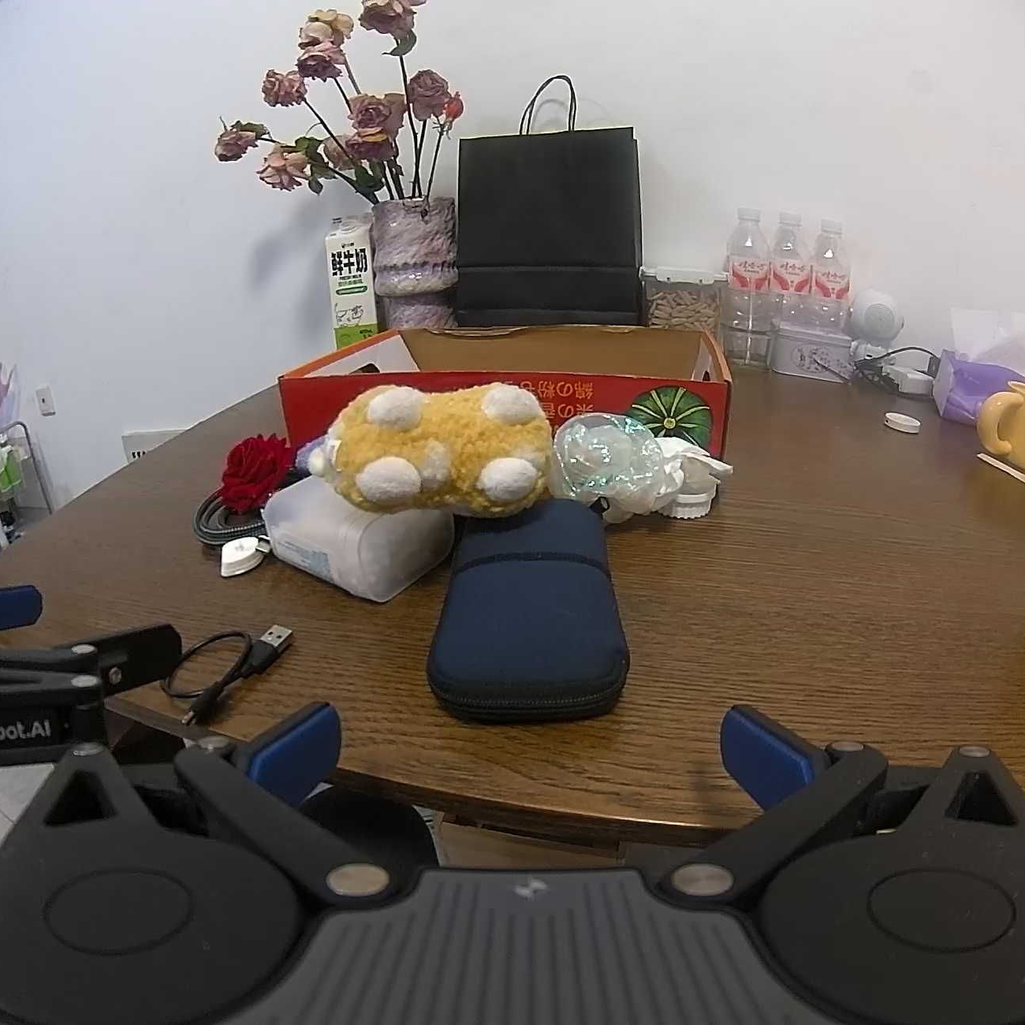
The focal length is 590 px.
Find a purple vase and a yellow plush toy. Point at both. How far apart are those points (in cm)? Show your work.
Purple vase: pixel (415, 232), depth: about 72.9 cm
Yellow plush toy: pixel (476, 450), depth: about 24.3 cm
Gap across the image: about 45.4 cm
Depth gap = 72.9 - 24.3 = 48.6 cm
Distance = sqrt(gap across the image^2 + depth gap^2) = sqrt(45.4^2 + 48.6^2) = 66.5 cm
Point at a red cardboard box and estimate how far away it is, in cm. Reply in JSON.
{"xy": [687, 404], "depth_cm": 35.6}
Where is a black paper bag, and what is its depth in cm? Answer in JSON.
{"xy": [546, 208], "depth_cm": 68.6}
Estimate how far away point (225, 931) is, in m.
0.043
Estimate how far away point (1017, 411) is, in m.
0.422
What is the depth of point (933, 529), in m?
0.328
